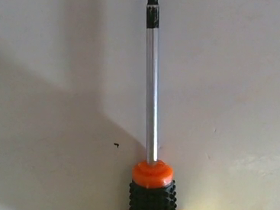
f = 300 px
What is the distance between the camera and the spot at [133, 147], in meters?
0.082 m.

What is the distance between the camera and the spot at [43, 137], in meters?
0.081 m.

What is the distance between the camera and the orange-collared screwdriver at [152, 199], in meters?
0.079 m.

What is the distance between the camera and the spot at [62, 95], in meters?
0.078 m.

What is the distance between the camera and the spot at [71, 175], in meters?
0.085 m.

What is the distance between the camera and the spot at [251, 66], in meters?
0.075 m.

